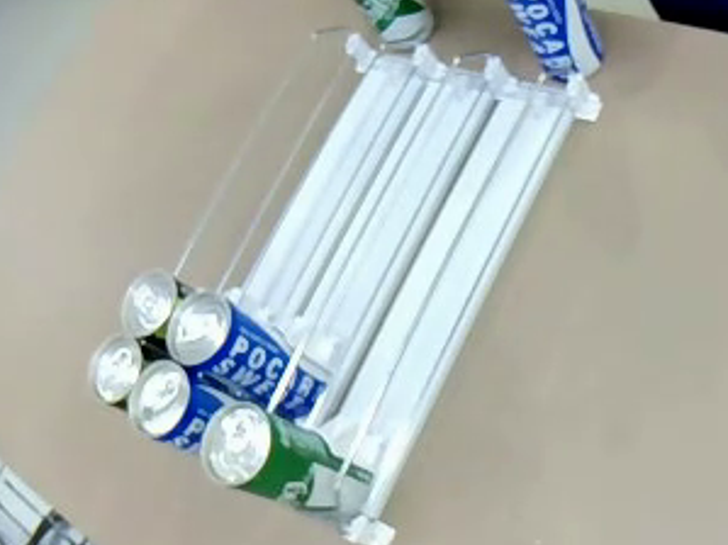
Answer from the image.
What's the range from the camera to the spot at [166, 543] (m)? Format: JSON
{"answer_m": 0.703}
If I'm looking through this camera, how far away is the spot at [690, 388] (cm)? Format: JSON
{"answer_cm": 54.4}
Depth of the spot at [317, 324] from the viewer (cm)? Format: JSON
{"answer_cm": 70.2}
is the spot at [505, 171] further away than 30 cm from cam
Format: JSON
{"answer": true}
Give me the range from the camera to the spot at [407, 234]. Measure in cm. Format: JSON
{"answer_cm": 69.7}
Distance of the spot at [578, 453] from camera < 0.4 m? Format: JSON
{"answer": false}
